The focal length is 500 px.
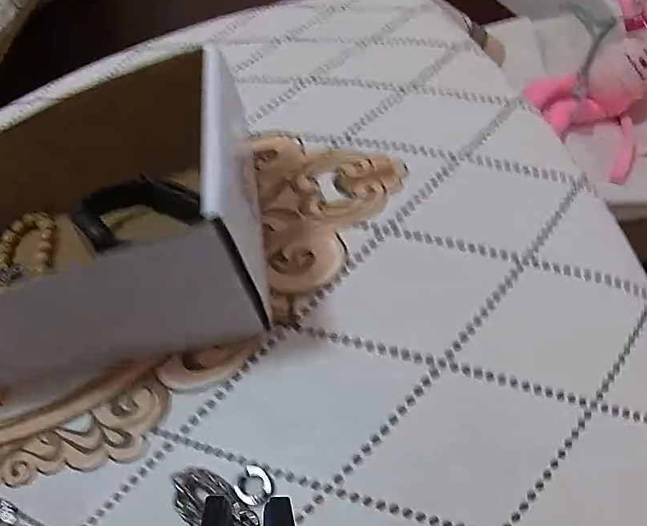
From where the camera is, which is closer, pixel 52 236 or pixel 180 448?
pixel 180 448

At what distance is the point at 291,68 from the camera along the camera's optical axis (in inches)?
12.47

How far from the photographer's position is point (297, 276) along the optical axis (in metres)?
0.215

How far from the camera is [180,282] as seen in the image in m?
0.163

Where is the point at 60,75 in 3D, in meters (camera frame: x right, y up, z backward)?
(-0.814, 0.671, -1.405)

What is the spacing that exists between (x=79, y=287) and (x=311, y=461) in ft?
0.334

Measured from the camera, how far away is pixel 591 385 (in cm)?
16.9

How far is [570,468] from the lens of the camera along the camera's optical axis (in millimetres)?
152

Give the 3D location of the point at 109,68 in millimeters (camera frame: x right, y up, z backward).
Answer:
(-171, 175, -376)

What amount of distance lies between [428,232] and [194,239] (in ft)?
0.367

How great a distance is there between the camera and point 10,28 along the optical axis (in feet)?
2.688

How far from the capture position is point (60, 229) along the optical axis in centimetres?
25.9

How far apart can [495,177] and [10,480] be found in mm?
269

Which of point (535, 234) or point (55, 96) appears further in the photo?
point (55, 96)

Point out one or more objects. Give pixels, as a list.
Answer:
- beaded bracelet (22, 244)
- pale ring (256, 482)
- black band (131, 210)
- pink plush toy (636, 68)

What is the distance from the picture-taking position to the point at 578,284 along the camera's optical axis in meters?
0.195

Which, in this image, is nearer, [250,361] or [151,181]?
[250,361]

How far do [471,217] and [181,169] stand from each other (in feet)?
0.501
